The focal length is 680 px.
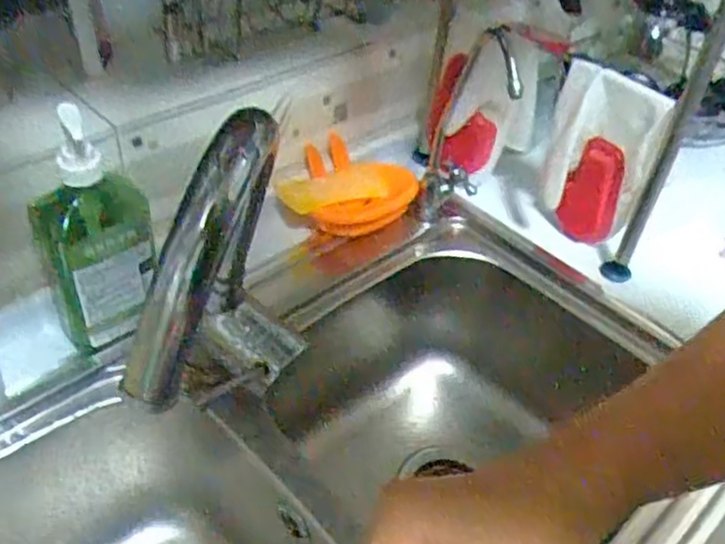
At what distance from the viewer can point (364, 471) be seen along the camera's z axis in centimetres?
72.5

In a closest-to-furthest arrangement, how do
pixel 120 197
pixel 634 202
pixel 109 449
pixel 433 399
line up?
pixel 120 197
pixel 109 449
pixel 634 202
pixel 433 399

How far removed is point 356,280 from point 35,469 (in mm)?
322

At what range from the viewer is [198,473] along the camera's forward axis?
0.65 meters

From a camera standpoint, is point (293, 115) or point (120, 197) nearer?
point (120, 197)

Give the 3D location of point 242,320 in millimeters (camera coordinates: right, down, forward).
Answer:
(-91, 36, 511)

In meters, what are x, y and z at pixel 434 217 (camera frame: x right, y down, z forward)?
(0.079, -0.060, 0.740)

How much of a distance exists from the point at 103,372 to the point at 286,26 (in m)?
0.43

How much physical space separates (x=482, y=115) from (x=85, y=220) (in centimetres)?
42.4

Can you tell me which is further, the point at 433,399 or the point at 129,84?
the point at 433,399

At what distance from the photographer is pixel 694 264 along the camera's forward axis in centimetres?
108.8

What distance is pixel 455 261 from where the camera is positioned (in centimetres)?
73.7

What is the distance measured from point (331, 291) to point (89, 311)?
22.4 cm

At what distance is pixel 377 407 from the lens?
2.532 ft

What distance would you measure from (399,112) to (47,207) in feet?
1.48

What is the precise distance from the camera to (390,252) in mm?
702

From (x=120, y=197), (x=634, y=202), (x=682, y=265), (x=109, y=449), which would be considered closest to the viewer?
(x=120, y=197)

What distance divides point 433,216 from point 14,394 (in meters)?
0.44

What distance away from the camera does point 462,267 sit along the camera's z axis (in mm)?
745

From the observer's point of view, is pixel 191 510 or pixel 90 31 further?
pixel 191 510

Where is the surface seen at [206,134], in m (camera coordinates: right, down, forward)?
(-0.145, -0.129, 0.631)

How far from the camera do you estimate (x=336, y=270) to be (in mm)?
695

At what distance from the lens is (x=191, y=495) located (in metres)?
0.65
